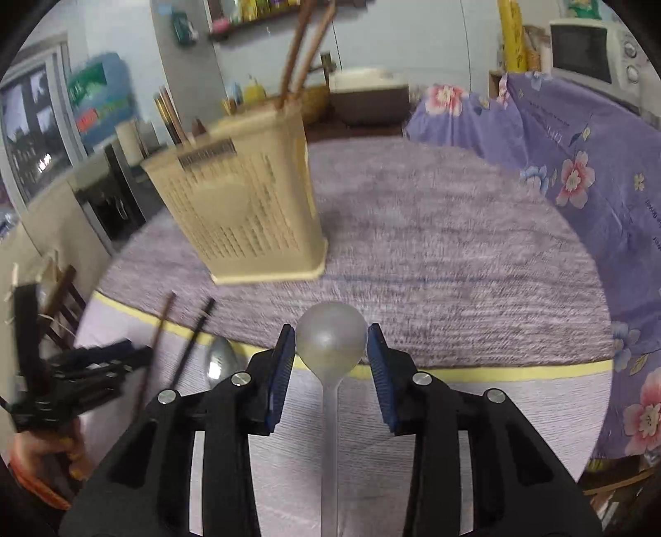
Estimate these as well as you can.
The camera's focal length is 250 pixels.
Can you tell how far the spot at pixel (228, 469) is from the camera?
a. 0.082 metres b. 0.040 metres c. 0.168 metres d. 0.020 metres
b
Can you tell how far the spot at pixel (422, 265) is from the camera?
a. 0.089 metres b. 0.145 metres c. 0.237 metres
c
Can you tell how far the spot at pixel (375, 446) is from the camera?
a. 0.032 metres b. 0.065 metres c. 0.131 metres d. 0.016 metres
c
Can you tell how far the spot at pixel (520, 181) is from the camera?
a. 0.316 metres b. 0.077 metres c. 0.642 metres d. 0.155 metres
a
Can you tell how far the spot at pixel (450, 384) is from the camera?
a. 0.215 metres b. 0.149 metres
b
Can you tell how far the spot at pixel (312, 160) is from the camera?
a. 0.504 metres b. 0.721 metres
a
